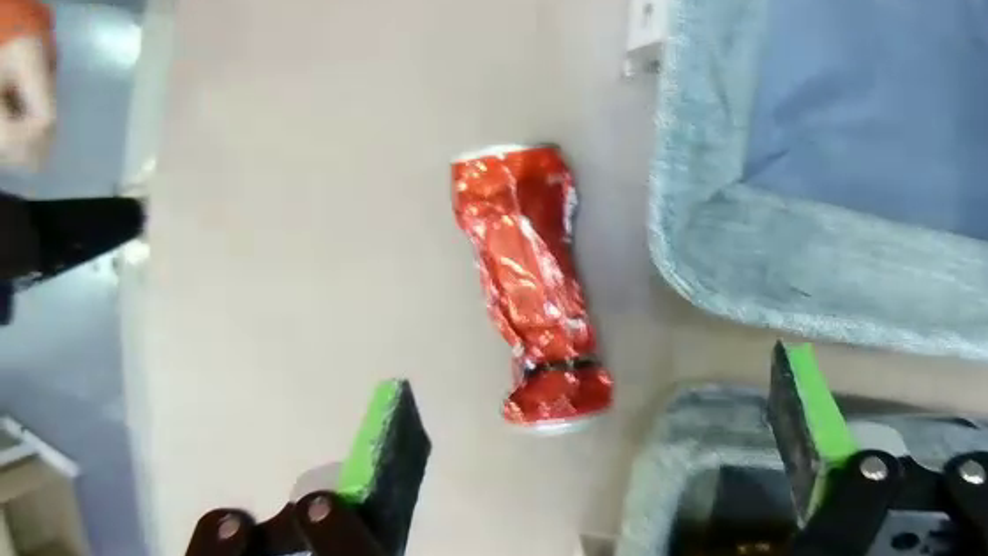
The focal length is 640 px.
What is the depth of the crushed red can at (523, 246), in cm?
26.8
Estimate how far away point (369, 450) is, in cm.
11.1
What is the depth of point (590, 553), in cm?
31.1
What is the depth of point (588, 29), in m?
0.305
